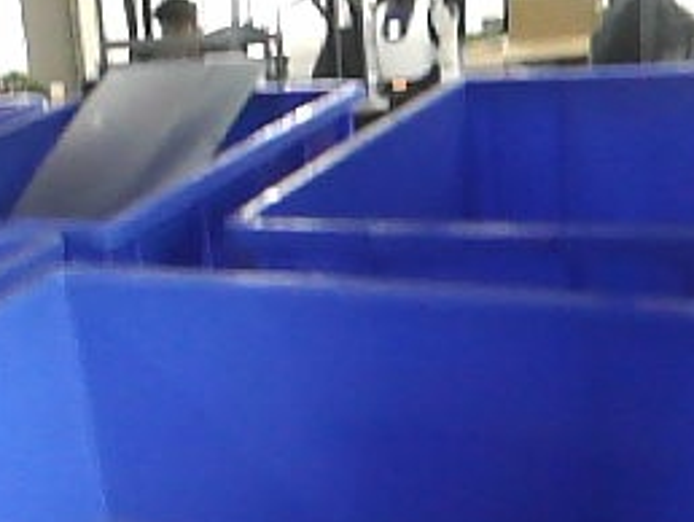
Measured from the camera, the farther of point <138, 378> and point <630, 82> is point <630, 82>.
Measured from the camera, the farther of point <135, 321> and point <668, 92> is point <668, 92>.
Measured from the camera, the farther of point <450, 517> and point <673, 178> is point <673, 178>.
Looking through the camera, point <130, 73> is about 122.8 cm away.
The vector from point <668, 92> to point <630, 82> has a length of 3.4 cm.
